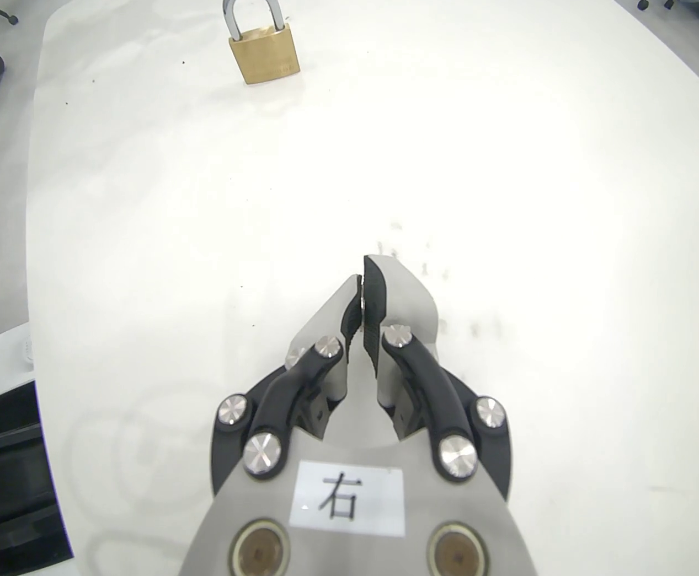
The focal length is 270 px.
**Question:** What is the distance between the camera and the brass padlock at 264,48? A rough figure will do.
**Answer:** About 17 centimeters.

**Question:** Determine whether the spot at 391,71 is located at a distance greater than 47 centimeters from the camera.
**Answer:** no

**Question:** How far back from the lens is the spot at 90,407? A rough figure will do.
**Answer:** Depth: 15 centimeters.

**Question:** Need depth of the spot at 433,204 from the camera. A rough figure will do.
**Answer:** Estimated at 16 centimeters.

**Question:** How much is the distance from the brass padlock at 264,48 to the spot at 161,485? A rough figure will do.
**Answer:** approx 28 centimeters

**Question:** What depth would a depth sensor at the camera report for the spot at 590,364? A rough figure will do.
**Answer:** Depth: 13 centimeters.

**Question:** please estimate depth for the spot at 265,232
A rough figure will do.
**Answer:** The depth is 16 centimeters.

